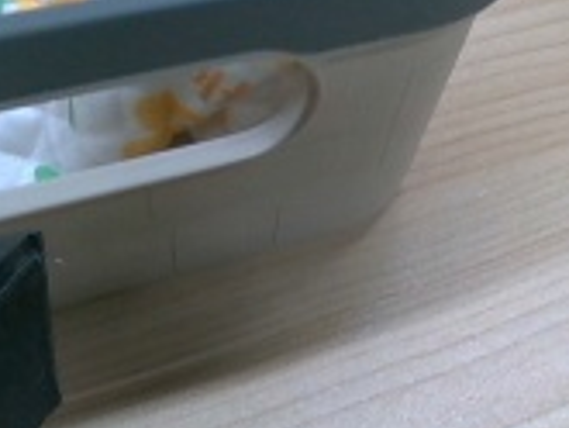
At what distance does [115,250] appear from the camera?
0.508 feet

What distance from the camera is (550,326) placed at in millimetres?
182

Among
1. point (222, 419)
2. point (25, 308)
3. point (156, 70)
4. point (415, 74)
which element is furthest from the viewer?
point (222, 419)

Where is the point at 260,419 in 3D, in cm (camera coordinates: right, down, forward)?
(-0.5, 4.5, 16.4)

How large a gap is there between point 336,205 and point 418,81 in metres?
0.041

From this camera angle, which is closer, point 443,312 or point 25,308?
point 25,308

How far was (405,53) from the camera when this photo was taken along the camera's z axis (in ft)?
0.437

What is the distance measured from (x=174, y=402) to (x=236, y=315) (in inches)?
1.00

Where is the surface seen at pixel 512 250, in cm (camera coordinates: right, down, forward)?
(5.9, 0.9, 19.4)

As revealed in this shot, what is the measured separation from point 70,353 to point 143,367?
0.056 ft

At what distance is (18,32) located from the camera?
0.323 ft

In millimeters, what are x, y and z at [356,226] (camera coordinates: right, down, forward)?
(19, 3, 194)

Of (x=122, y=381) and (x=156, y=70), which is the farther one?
(x=122, y=381)

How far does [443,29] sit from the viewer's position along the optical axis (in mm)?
129

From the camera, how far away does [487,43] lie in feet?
0.786

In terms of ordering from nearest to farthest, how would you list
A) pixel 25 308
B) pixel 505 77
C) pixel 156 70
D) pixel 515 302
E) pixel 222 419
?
pixel 25 308, pixel 156 70, pixel 222 419, pixel 515 302, pixel 505 77

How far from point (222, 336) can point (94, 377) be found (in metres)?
0.030

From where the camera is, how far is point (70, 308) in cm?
17.6

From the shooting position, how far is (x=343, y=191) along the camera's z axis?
6.74 inches

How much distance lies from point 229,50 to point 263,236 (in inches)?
2.80

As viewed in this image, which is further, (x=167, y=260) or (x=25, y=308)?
(x=167, y=260)

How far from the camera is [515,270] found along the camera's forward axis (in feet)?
0.626

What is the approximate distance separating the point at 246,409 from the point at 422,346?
44 mm
